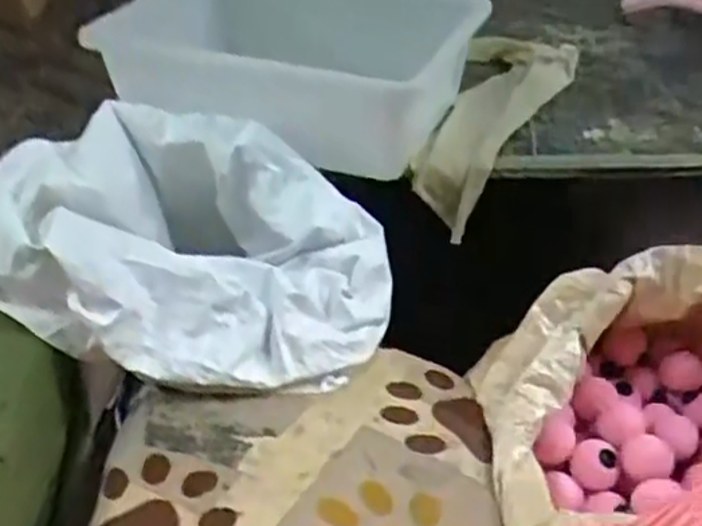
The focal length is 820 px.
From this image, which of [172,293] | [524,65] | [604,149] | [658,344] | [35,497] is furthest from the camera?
[524,65]

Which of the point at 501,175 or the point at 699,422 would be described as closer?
the point at 699,422

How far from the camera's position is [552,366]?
681mm

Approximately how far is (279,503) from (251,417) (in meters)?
0.094

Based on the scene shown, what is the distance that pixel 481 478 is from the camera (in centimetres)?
62.9

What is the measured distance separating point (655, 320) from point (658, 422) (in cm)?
9.3

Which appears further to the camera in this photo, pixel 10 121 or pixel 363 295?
pixel 10 121

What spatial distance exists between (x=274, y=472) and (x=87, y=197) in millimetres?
288

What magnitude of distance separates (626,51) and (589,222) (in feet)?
1.047

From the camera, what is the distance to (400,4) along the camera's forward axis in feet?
2.882

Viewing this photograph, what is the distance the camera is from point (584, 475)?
0.685m

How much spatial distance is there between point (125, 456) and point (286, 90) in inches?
14.61

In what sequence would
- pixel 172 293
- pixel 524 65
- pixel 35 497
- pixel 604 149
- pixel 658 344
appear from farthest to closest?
pixel 524 65 > pixel 604 149 > pixel 658 344 > pixel 172 293 > pixel 35 497

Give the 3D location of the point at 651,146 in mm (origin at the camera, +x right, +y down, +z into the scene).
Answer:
(321, -124, 864)

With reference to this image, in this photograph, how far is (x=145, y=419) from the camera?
68.0 centimetres

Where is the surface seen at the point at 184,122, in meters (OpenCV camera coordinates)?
(-0.158, -0.133, 0.781)

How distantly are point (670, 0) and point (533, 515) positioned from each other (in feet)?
2.676

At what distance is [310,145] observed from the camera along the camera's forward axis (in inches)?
33.57

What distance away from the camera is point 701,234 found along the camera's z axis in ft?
2.996

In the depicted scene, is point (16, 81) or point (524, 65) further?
point (524, 65)

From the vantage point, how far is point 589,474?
683 mm

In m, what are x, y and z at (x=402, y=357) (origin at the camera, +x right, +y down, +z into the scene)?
(0.046, 0.085, 0.730)

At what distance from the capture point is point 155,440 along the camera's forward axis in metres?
0.652
